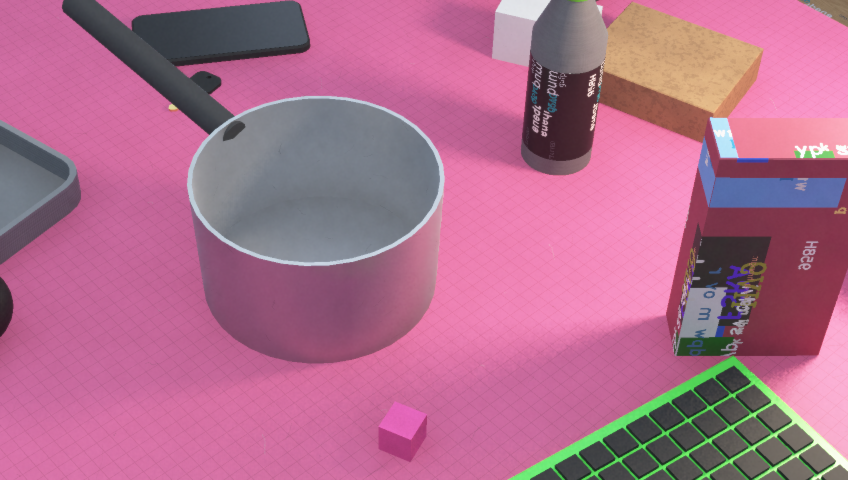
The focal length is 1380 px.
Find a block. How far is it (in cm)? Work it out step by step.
Pixel: (402, 431)
Edges: (392, 454), (411, 408)
Apparent span = sqrt((411 - 392)^2 + (454 - 408)^2) = 50 px
True span: about 3.1 cm
Distance from the camera = focal length * true span / apparent span = 1380 * 3.1 / 50 = 85.6 cm
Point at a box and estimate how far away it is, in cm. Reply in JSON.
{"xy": [762, 239], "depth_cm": 85.9}
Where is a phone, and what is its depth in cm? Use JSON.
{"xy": [225, 32], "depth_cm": 117.5}
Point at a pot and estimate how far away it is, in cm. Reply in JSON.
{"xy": [301, 211], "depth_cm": 102.3}
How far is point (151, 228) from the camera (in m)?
1.012
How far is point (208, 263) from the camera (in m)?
0.907
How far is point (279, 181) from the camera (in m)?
1.016
